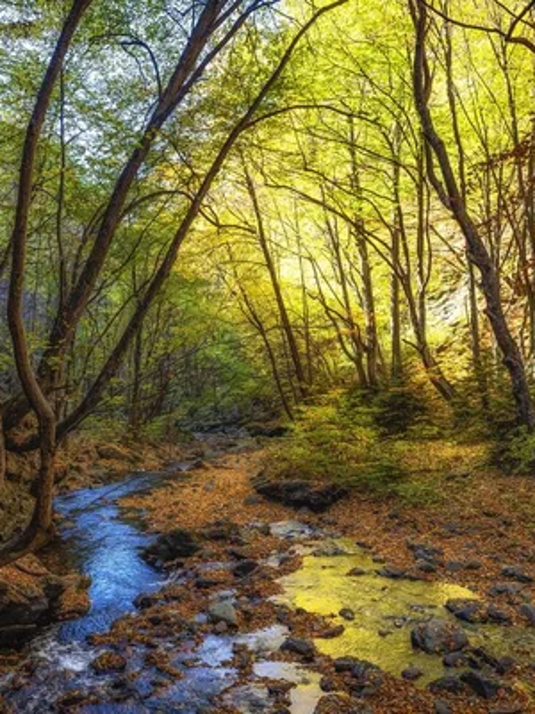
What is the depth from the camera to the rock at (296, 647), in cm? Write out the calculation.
Edge pixels: (282, 642), (315, 655)
Physical span across the view ≈ 37.3 cm
Span in pixels = √((315 - 282)² + (655 - 642)²) = 35 px
Focal length ≈ 540 px
Depth = focal length × physical span / span in pixels = 540 × 37.3 / 35 = 575.5 cm
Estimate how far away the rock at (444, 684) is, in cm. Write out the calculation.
Edge pixels: (428, 684), (464, 684)
Physical span across the view ≈ 31.5 cm
Span in pixels = 464 - 428 = 36 px
Depth = focal length × physical span / span in pixels = 540 × 31.5 / 36 = 472.5 cm
